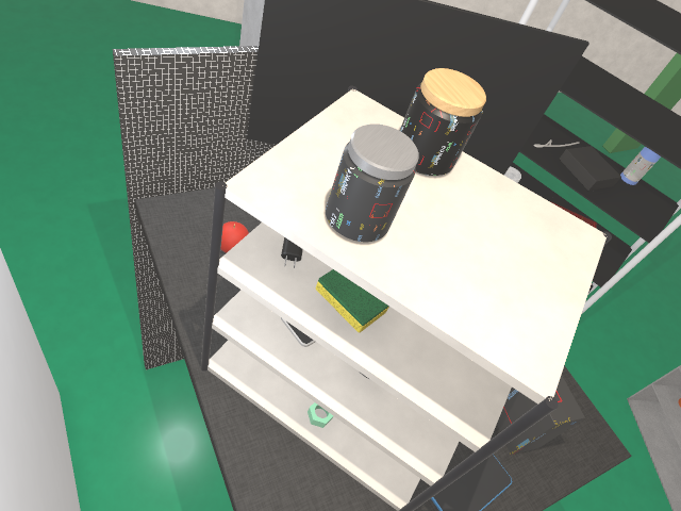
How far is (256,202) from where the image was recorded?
56.6cm

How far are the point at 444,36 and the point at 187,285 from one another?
66.0 cm

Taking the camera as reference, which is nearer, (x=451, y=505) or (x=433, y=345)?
(x=433, y=345)

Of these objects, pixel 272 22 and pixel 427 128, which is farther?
pixel 272 22

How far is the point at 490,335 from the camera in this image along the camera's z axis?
52.9 cm

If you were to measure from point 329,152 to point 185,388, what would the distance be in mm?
1292

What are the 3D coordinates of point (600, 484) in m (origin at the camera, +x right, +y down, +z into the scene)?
(0.933, 0.822, 1.843)

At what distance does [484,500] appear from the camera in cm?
86.5

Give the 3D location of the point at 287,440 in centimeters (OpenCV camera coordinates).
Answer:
(-8.8, 30.8, 85.7)

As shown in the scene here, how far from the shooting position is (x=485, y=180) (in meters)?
0.694

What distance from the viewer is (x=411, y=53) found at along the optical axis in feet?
3.066

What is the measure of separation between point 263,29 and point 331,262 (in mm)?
548

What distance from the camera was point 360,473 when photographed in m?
0.838

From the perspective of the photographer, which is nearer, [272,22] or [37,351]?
[272,22]

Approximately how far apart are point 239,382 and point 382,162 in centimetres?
54.5

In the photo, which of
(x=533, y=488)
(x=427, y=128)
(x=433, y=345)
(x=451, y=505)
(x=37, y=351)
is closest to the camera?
(x=427, y=128)

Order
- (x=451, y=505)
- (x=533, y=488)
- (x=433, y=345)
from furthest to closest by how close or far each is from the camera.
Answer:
(x=533, y=488) > (x=451, y=505) > (x=433, y=345)

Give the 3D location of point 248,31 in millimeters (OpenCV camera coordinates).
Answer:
(-406, -987, 2266)

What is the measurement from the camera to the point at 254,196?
1.875 feet

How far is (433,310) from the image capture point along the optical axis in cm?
53.2

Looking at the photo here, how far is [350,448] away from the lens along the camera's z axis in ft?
2.819

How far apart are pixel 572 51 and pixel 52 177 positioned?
1.992 m

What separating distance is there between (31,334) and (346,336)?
953 millimetres
